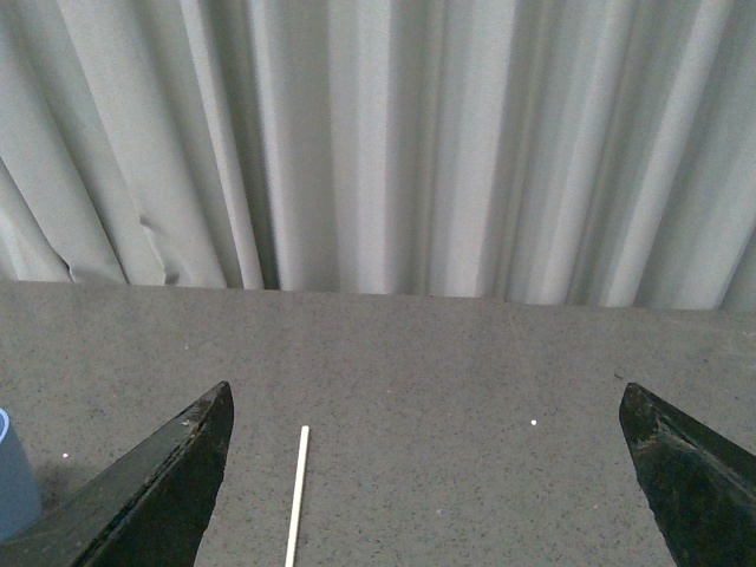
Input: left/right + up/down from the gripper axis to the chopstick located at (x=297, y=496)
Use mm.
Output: Left 77mm, down 280mm
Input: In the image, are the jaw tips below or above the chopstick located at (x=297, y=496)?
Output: Above
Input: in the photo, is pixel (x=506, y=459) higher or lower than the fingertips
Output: Lower
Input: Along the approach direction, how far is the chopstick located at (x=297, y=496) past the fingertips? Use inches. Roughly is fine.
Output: About 7in
